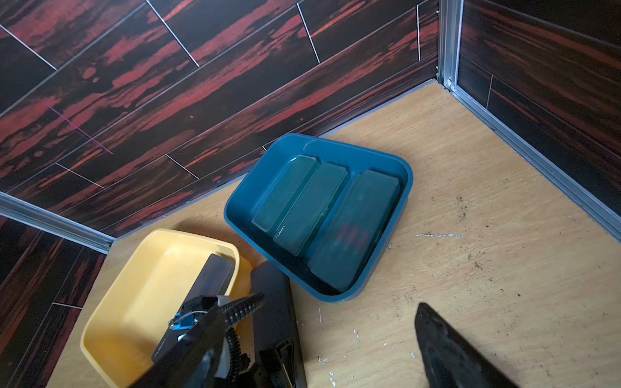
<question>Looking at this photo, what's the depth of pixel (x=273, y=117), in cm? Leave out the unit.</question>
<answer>55.8</answer>
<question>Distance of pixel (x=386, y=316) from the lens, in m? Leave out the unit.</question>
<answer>0.314</answer>
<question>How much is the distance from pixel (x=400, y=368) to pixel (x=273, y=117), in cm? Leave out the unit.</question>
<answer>52.6</answer>
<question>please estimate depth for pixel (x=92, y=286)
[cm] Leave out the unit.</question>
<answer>64.8</answer>
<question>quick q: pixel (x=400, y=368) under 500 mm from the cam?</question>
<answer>yes</answer>
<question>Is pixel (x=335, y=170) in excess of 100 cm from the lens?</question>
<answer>no</answer>
